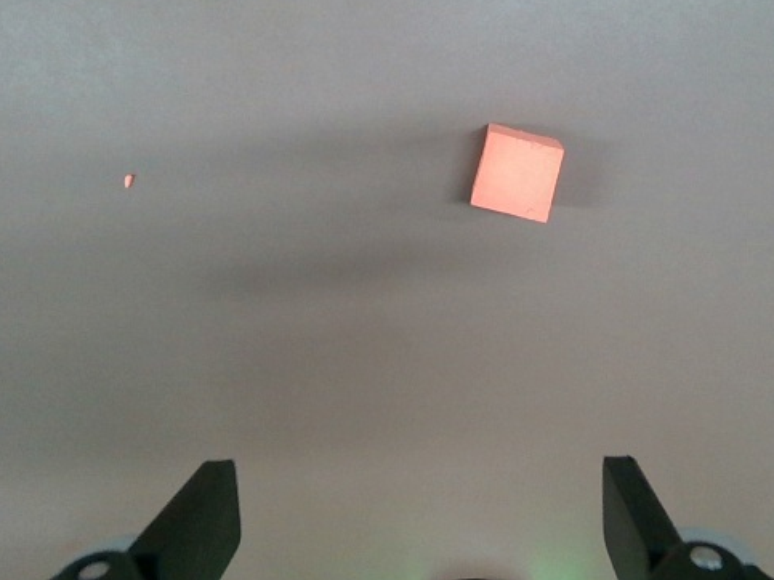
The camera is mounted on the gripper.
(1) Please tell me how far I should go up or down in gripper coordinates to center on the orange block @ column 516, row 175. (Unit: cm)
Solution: Up: 7.3cm.
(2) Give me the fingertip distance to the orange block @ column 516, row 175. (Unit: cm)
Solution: 33.8cm.
